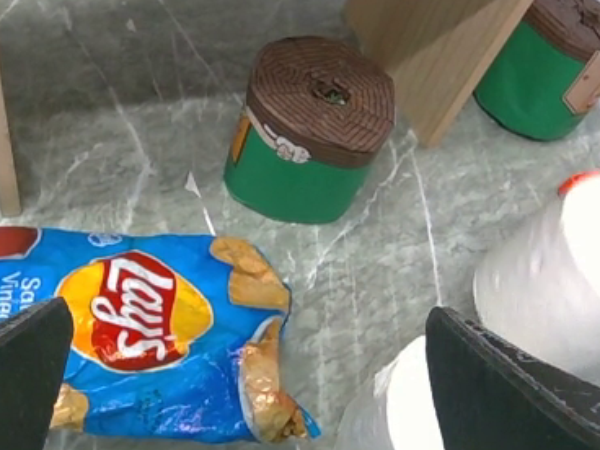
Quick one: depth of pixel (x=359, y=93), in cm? 48.4
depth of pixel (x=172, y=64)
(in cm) 60.4
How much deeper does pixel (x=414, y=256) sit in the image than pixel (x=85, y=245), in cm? 12.0
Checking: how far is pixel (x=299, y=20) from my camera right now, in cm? 69.1
